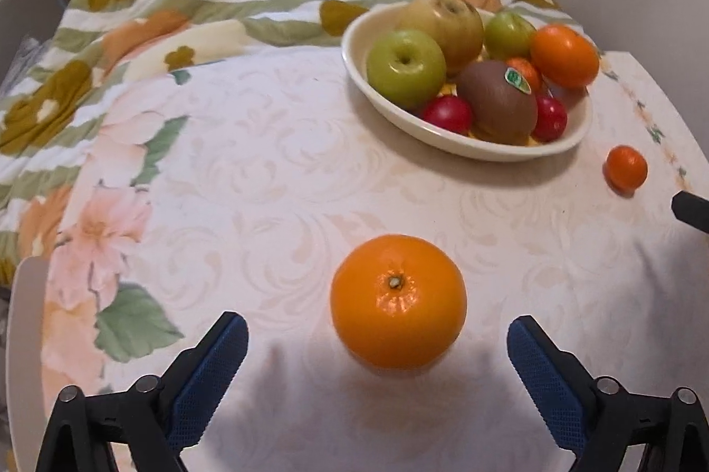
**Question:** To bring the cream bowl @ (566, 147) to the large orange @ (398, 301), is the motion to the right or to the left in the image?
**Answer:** Left

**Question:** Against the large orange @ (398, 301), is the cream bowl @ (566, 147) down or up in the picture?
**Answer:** Up

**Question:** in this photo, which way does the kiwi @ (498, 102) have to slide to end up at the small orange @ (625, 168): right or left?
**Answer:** Right

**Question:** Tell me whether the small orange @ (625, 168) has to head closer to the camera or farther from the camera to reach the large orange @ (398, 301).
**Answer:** Closer

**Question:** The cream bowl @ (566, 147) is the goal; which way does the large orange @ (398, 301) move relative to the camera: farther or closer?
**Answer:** Farther

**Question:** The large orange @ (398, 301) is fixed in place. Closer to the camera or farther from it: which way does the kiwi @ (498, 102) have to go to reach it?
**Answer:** Closer

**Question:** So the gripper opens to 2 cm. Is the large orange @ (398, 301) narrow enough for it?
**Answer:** No

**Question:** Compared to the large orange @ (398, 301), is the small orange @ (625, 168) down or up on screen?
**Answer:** Up

